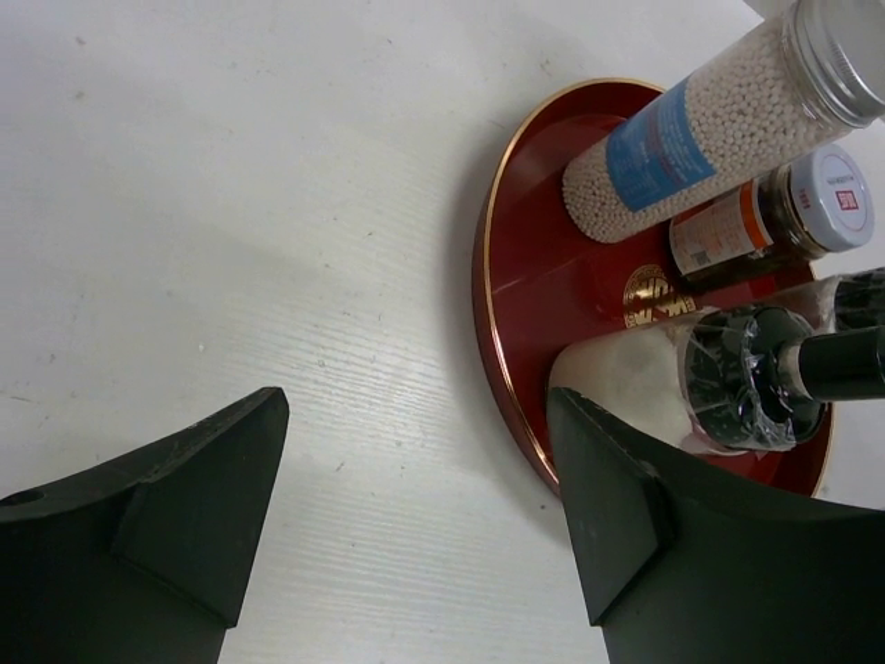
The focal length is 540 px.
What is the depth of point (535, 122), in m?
0.30
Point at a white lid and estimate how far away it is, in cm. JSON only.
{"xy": [827, 186], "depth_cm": 28.2}
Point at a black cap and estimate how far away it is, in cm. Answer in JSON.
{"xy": [840, 365], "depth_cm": 18.2}
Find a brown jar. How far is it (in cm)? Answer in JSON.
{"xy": [806, 210], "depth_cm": 28.1}
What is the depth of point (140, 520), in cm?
7.8
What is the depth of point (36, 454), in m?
0.18
